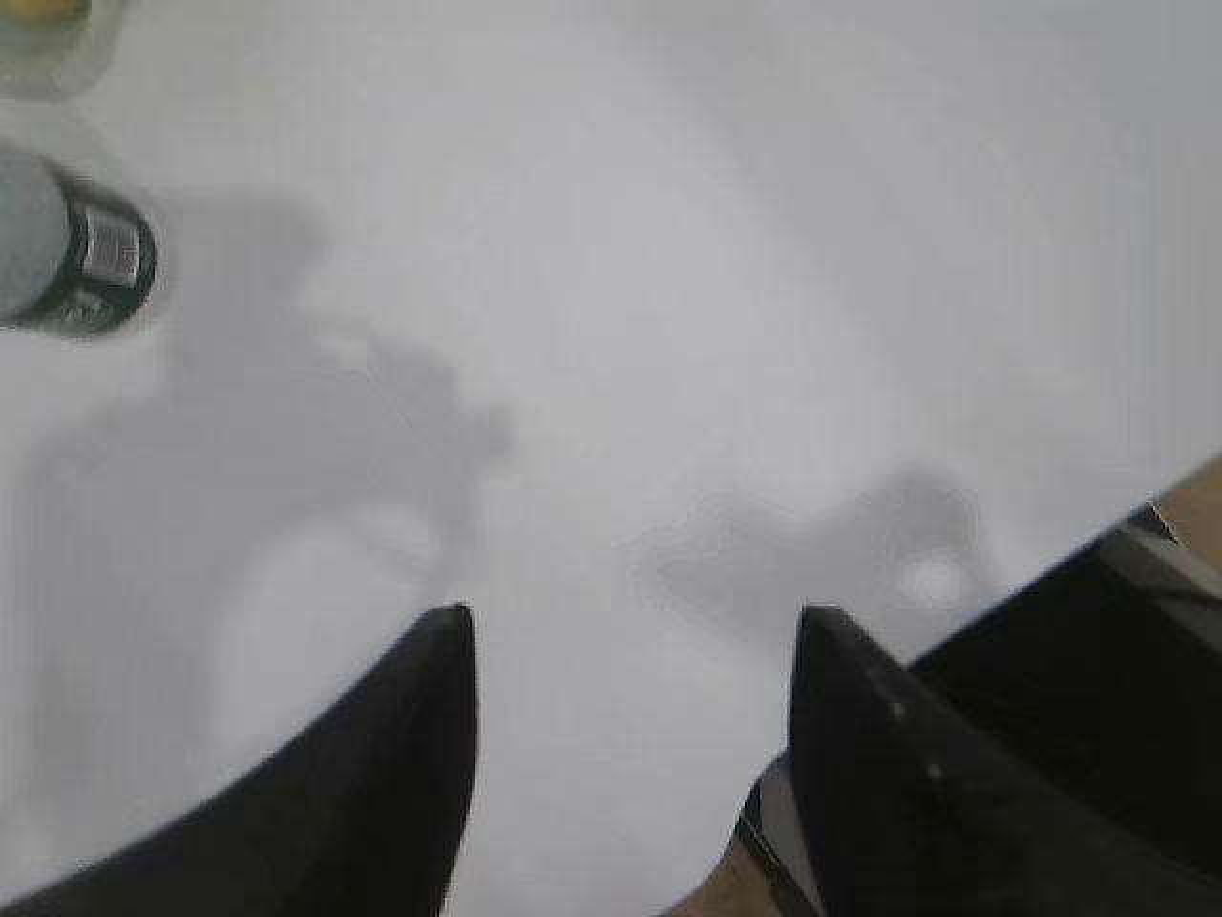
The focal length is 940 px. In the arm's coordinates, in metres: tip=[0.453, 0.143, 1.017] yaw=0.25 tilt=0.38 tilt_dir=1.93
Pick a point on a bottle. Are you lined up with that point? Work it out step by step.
Bottle: at (79, 249)
Where the gripper would land: (645, 511)
Offset right in the picture ≈ -0.179 m
Offset up in the picture ≈ 0.086 m
Picture right, in the arm's axes = (cos(yaw), sin(yaw)) = (cos(0.25), sin(0.25)) = (0.969, 0.247)
Picture up, in the arm's axes = (-sin(yaw), cos(yaw)) = (-0.247, 0.969)
Move = offset right * picture right + offset up * picture up = -0.179 * (0.969, 0.247) + 0.086 * (-0.247, 0.969) = (-0.195, 0.039) m
New position = tip + move = (0.453, 0.143) + (-0.195, 0.039) = (0.258, 0.182) m
Distance to move = sqrt((-0.195)^2 + 0.039^2) = 0.199 m
Lined up (within 0.02 m)? 0.199 >= 0.02, so no
